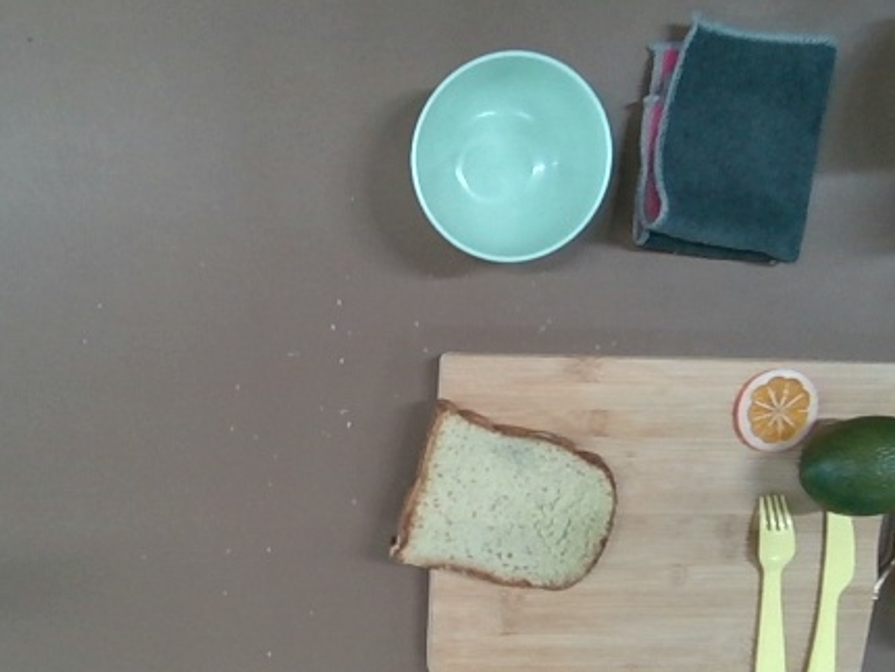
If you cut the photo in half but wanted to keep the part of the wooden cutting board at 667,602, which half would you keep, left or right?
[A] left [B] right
[B] right
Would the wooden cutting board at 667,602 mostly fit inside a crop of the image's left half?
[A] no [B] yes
[A] no
